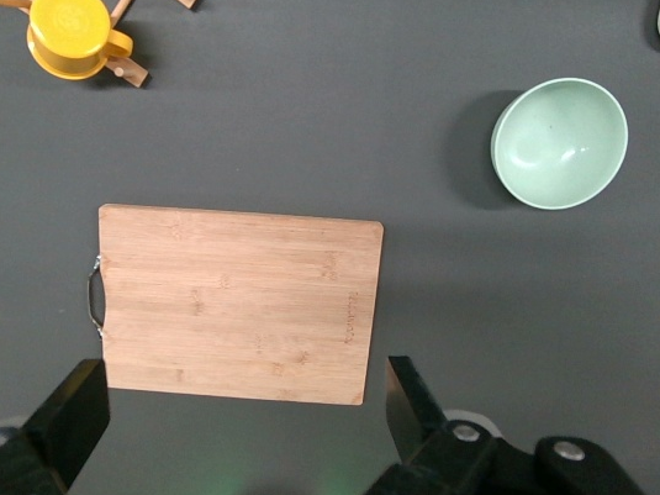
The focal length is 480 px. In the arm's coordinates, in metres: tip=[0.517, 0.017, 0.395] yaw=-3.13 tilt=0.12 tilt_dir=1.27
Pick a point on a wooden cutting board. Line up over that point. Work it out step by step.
Wooden cutting board: pixel (230, 304)
Where the gripper would land: (282, 192)
Gap right in the image ≈ -0.065 m
Gap up in the image ≈ -0.134 m
Image right, in the arm's axes = (cos(yaw), sin(yaw)) = (cos(-3.13), sin(-3.13)) = (-1.000, -0.012)
Image up, in the arm's axes = (-sin(yaw), cos(yaw)) = (0.012, -1.000)
Move = gap right × image right + gap up × image up = -0.065 × (-1.000, -0.012) + (-0.134) × (0.012, -1.000) = (0.063, 0.135) m
Target = tip + move = (0.517, 0.017) + (0.063, 0.135) = (0.580, 0.152) m
Length of the move = √(0.063² + 0.135²) = 0.149 m
Lined up before the move (within 0.02 m)? 0.149 ≥ 0.02, so no
